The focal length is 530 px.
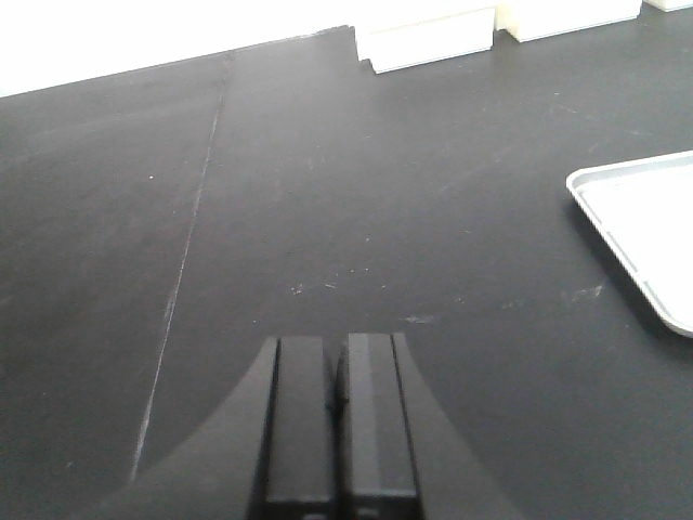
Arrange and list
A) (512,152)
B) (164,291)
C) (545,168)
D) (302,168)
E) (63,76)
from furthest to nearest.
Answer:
(63,76), (302,168), (512,152), (545,168), (164,291)

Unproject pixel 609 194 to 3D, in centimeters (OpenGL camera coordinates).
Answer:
(17.4, 2.7, -34.2)

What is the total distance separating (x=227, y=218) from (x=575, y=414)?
0.270 m

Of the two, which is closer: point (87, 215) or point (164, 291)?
point (164, 291)

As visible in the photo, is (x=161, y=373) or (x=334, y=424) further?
(x=161, y=373)

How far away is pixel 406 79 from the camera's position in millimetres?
557

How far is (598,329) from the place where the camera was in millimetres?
265

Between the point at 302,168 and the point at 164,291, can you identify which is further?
the point at 302,168

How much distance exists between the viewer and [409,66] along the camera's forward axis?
0.583m

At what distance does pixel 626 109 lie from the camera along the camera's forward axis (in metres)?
0.427

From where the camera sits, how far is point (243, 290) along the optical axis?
335 millimetres

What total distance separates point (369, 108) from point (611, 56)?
23.4cm

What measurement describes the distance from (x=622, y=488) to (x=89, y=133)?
586mm

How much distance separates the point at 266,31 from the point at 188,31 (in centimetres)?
10.8

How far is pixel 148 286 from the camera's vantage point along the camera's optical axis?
35.5cm

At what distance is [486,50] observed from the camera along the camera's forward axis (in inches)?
22.75

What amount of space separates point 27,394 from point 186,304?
0.319 feet

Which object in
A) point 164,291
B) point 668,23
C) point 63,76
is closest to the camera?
point 164,291

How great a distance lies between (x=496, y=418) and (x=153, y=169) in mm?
381

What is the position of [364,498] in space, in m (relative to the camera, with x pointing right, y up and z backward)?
(0.004, -0.035, -0.070)

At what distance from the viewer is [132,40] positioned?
74.2 centimetres

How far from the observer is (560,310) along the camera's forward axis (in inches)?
10.98

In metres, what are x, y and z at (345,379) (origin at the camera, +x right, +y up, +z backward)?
(0.002, -0.026, -0.096)
